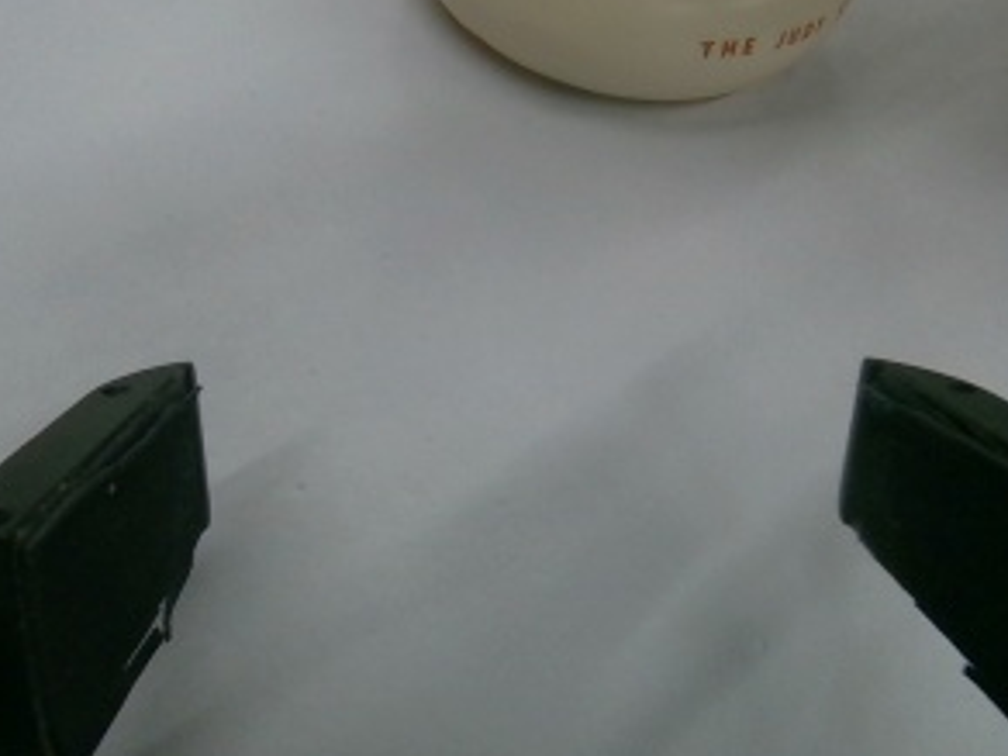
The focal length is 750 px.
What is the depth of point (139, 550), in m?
0.07
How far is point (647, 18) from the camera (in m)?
0.14
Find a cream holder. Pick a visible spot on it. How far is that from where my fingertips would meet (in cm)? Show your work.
Where the fingertips would meet: at (510, 402), depth ≈ 11.4 cm
Cream holder: at (667, 18), depth ≈ 14.1 cm
Ahead = object depth − fingertip depth = 14.1 − 11.4 = 2.7 cm
Right of the fingertips ≈ 3.2 cm
Down from the fingertips ≈ -7.1 cm
Distance = √(ahead² + right² + down²) = √(2.7² + 3.2² + (-7.1)²) = 8.2 cm
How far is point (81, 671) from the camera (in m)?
0.06
